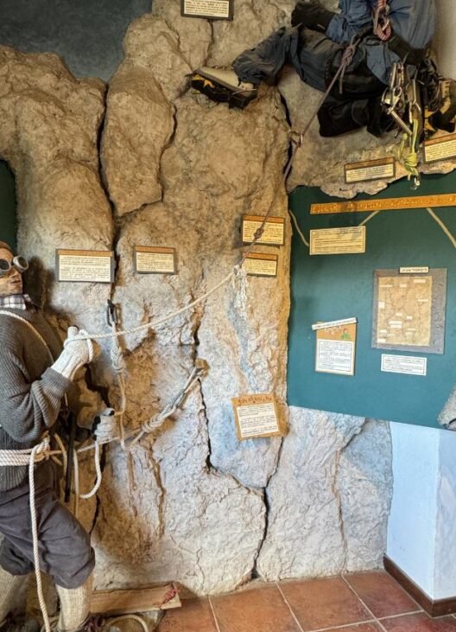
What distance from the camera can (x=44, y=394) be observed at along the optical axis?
1.39m

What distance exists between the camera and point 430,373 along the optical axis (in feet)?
6.29

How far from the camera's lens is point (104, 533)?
199 centimetres

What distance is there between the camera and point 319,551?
232 centimetres

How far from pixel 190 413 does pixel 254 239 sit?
95 cm

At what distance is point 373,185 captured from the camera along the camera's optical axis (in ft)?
6.38

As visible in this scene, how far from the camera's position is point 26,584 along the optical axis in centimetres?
177

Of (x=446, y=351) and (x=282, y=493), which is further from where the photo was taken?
(x=282, y=493)

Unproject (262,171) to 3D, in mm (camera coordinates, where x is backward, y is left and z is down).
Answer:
(-2035, -171, -743)

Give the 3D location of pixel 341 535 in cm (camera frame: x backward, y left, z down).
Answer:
(-234, -64, 127)

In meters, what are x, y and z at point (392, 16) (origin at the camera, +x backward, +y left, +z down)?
(-1.74, -0.70, -1.28)

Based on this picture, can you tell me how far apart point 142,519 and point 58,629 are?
0.56 meters

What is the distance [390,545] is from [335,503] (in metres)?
0.42

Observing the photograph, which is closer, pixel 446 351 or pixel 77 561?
pixel 77 561

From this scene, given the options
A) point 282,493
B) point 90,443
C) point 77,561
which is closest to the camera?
point 77,561

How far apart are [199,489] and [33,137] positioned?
1939 millimetres

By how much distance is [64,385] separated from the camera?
55.8 inches

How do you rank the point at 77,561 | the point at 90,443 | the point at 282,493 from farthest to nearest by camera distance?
the point at 282,493, the point at 90,443, the point at 77,561

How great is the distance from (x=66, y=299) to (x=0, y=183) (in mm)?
617

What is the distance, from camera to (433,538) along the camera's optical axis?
2.08 meters

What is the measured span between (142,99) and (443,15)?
1.54 meters

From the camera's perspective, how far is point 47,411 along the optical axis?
1.40 metres
